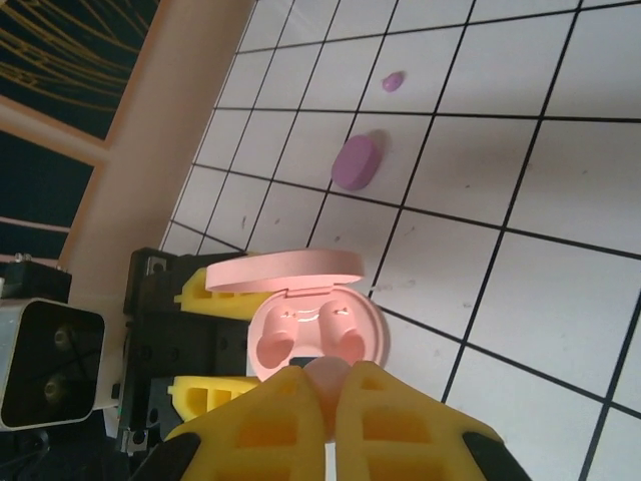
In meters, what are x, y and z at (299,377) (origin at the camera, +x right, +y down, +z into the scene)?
(-0.004, 0.028, 0.084)

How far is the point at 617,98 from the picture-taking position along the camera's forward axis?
0.988 feet

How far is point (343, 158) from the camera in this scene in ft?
1.391

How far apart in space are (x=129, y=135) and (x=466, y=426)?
707mm

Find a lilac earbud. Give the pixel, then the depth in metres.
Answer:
(392, 82), 0.428 metres

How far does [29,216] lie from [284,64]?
43.5 cm

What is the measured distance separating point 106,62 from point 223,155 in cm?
23.2

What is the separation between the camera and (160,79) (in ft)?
2.181

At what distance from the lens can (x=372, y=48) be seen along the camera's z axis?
47.2 cm

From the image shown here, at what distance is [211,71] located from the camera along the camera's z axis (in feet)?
2.364

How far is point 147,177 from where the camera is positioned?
2.233 feet

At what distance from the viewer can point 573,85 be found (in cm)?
32.3

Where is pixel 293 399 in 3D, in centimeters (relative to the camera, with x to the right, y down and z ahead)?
(-0.5, 2.9, 7.5)

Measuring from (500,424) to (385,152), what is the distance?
0.273 m

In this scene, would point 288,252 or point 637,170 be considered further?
point 637,170

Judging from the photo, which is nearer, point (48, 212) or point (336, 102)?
point (336, 102)

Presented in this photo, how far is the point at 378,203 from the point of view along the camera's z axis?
0.412 meters

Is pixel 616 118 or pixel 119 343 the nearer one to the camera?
pixel 119 343
